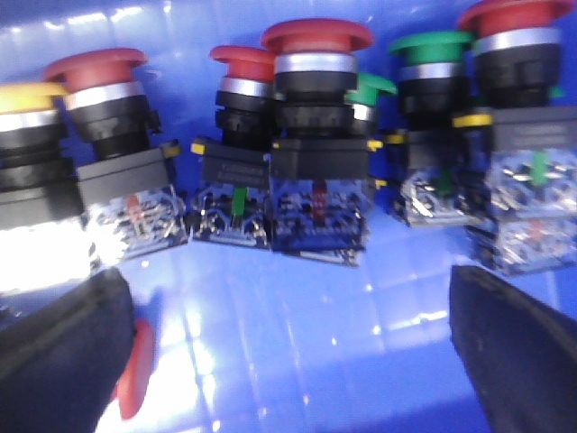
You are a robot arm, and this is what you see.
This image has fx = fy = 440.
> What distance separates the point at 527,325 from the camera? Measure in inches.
around 3.1 inches
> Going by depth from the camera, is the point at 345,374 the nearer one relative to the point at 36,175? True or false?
false
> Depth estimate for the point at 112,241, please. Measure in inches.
around 6.6 inches
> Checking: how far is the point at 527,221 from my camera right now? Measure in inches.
around 6.4 inches
